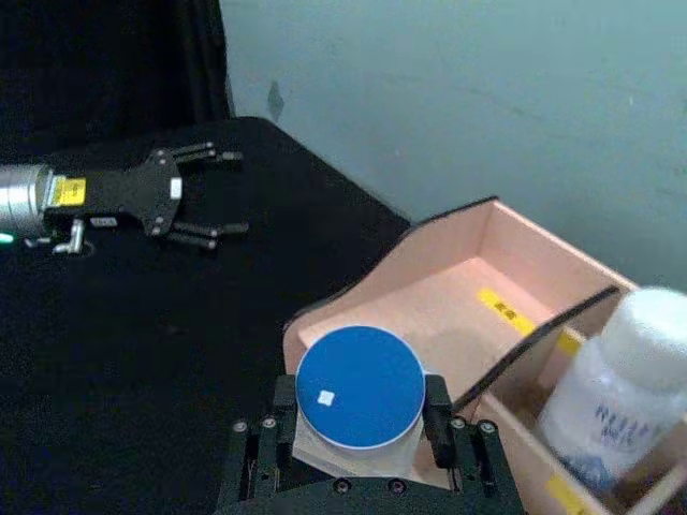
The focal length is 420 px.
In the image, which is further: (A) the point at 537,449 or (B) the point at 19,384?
(B) the point at 19,384

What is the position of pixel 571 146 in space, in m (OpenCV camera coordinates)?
(0.188, -0.091, 0.341)

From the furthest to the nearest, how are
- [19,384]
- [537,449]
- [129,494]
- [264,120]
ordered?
[264,120] → [19,384] → [129,494] → [537,449]

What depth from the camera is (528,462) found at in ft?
0.695

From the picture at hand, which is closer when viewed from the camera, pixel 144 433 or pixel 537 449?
pixel 537 449

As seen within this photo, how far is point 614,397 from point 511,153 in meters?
0.273

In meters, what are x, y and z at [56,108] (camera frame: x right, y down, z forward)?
(-0.517, -0.271, 0.760)

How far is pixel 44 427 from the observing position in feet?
1.055

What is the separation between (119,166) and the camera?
0.654m

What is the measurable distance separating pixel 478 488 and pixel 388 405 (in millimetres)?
41

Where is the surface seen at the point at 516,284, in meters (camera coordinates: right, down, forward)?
(0.138, 0.021, 0.332)

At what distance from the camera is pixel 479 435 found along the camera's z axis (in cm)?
13.4

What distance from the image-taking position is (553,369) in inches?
10.14

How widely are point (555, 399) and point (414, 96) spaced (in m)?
0.364

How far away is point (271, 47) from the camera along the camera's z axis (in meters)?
0.707

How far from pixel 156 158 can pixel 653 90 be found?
14.62 inches

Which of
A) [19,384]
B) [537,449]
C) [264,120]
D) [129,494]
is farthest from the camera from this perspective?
[264,120]

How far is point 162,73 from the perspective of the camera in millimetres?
840

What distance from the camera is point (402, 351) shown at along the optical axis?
0.158m

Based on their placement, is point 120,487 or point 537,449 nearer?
point 537,449

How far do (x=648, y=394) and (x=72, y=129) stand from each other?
0.934 metres

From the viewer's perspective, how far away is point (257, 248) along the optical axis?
50.1cm

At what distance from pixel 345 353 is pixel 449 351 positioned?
14.3cm
